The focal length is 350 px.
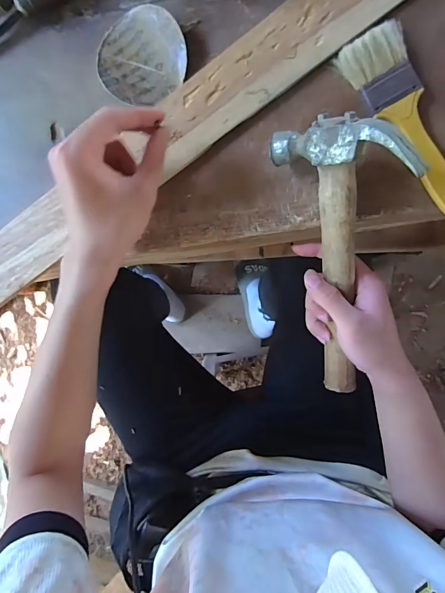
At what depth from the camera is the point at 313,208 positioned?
0.331 meters

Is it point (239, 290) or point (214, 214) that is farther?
point (239, 290)

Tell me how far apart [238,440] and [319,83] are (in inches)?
19.33

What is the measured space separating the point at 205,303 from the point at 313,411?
0.575 metres

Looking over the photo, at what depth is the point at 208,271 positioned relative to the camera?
42.81 inches

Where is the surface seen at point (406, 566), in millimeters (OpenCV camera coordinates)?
(149, 219, 287)

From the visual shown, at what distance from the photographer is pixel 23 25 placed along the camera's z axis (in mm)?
363

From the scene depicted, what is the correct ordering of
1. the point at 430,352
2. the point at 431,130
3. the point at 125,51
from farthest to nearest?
the point at 430,352, the point at 125,51, the point at 431,130

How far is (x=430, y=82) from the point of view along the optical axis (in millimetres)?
309

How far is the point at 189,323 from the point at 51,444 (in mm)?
750

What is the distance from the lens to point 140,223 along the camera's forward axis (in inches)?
11.98

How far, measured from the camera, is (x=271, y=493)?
423 mm

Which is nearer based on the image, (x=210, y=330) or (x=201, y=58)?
(x=201, y=58)

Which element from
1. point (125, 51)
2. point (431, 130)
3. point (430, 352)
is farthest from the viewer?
point (430, 352)

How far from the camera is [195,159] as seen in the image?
1.128 feet

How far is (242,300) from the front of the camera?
104.8cm

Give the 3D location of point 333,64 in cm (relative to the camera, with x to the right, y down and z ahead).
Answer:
(9.9, -20.7, 31.5)

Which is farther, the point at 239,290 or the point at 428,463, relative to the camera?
the point at 239,290

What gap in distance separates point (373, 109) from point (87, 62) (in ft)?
0.936

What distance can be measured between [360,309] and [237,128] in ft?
0.679

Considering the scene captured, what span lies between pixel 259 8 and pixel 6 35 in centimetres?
26.3

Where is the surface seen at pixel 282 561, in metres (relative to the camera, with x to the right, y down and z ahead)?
(0.053, 0.234, 0.313)

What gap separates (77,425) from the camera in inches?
14.85
